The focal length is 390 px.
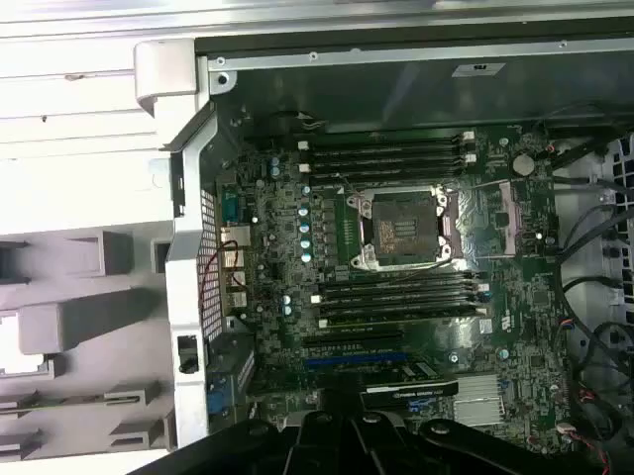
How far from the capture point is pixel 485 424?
1.152 feet

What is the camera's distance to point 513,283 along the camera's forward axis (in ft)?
1.186

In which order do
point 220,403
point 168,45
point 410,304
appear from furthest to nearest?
1. point 410,304
2. point 220,403
3. point 168,45

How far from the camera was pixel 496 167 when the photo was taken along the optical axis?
14.38 inches

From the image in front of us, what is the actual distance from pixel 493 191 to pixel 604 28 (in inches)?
6.47

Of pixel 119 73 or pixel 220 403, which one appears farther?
pixel 119 73

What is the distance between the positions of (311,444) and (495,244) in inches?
12.57

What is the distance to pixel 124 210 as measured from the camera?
37.1 centimetres

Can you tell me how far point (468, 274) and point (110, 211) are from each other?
0.341m

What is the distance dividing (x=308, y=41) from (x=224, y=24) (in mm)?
216

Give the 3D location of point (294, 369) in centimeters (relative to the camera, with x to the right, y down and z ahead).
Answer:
(-2.0, 11.5, 35.4)

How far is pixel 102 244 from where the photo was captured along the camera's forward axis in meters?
0.326

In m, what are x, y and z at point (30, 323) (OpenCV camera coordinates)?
(-0.166, 0.047, 0.224)

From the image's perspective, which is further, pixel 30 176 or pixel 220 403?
pixel 30 176

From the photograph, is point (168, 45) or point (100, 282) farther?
point (100, 282)

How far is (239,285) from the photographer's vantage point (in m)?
0.341

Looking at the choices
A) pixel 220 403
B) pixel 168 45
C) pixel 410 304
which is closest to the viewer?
pixel 168 45

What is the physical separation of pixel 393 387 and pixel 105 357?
0.862ft

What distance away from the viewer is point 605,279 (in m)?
0.374

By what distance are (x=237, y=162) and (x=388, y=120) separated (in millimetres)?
141

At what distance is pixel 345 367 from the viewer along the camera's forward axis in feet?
1.147

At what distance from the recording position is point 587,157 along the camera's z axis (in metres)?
0.383

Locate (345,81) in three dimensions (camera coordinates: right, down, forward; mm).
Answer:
(18, -101, 246)
